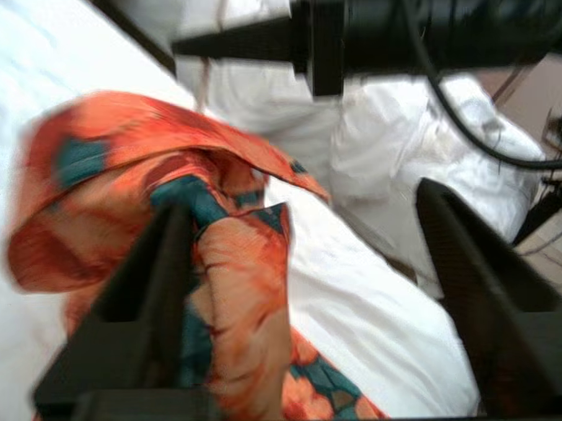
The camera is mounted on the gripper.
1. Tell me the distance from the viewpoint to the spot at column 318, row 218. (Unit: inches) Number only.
26.9
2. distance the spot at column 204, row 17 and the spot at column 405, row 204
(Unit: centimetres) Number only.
85.0
